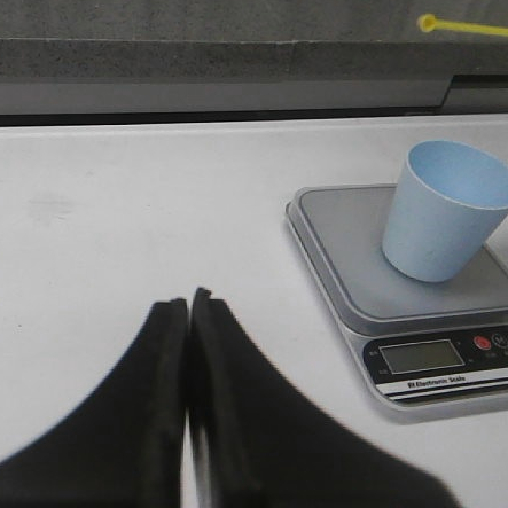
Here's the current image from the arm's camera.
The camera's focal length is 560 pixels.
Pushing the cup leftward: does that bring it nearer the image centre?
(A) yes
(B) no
(A)
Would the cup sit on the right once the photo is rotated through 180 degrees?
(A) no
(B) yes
(A)
